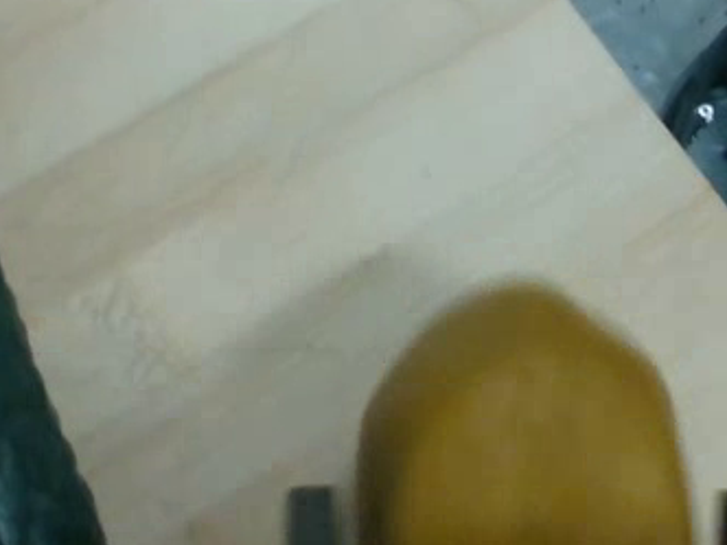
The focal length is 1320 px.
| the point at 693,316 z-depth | 0.257 m. |
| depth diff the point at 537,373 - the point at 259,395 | -0.055 m. |
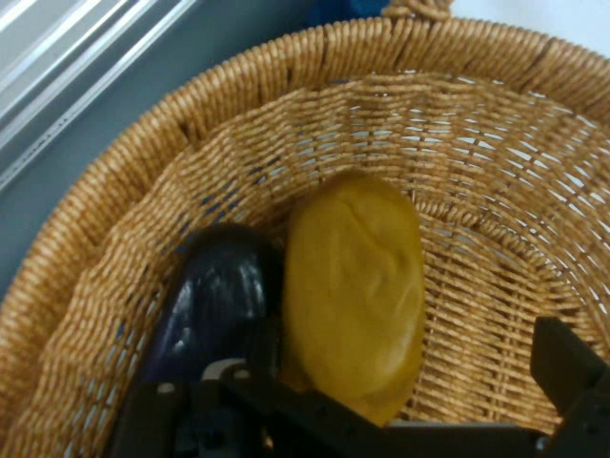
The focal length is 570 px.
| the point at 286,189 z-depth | 0.235 m. |
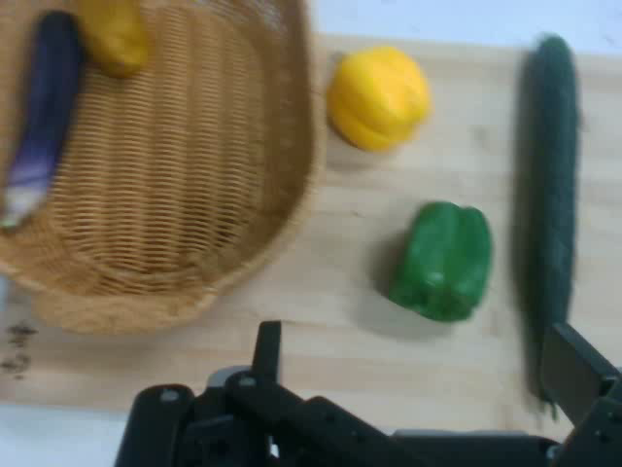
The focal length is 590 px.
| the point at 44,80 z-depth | 0.457 m. |
